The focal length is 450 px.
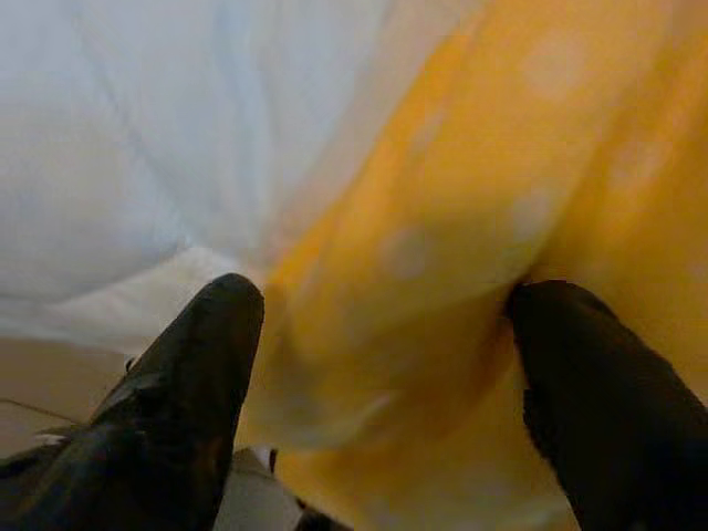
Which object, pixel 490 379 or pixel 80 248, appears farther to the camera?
pixel 80 248

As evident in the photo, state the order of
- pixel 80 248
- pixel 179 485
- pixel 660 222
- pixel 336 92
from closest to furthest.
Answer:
pixel 179 485 < pixel 660 222 < pixel 336 92 < pixel 80 248

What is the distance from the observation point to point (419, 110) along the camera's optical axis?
0.082m

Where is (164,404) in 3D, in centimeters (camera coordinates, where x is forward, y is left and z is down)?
(6.1, 2.5, 1.9)

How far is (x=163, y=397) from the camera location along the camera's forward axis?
0.062 metres

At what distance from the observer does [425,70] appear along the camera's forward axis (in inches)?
3.32

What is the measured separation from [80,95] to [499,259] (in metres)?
0.117

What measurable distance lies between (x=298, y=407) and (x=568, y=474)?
0.064m

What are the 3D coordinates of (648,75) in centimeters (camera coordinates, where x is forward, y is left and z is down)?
(7.4, -5.0, -3.1)

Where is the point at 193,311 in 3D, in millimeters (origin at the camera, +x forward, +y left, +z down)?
(82, 29, 9)

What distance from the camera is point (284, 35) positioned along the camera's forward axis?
0.113 meters

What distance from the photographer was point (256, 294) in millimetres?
96

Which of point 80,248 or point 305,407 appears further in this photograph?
point 80,248

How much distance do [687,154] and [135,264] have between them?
0.466ft

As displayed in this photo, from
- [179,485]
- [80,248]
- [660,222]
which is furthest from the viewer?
[80,248]

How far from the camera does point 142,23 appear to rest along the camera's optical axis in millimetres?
116

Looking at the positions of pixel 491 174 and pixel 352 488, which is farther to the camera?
pixel 352 488

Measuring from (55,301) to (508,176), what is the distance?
0.152 m

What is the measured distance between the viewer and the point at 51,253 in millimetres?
142

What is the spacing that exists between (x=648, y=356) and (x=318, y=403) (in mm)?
72

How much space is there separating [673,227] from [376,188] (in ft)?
0.185

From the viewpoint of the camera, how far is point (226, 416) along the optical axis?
0.235 feet

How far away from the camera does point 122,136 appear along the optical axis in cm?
12.4
